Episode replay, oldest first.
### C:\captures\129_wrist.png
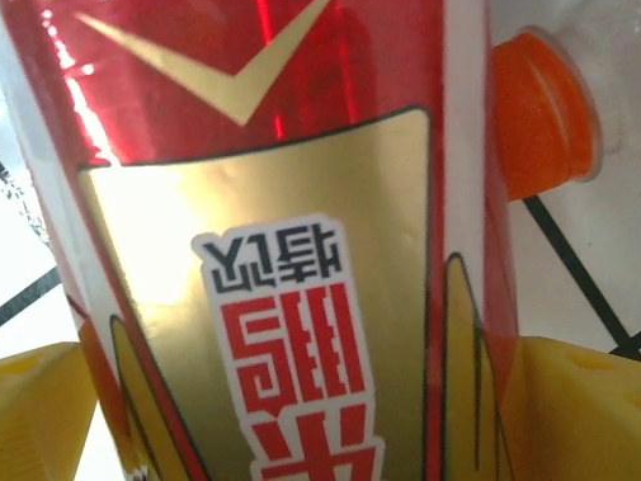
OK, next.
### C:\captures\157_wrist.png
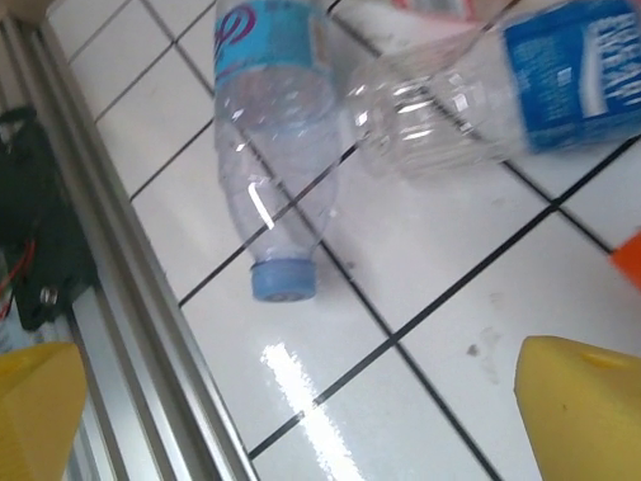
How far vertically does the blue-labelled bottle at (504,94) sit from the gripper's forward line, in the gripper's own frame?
up by 1.2 cm
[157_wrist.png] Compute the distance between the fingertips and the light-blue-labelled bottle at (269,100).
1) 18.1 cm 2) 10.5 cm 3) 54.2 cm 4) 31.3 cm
1
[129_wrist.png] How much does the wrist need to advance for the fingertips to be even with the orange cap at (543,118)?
1.6 cm
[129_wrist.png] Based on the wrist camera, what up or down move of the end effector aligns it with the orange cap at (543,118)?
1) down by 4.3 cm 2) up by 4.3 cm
2
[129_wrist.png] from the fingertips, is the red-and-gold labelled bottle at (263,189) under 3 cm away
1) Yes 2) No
2
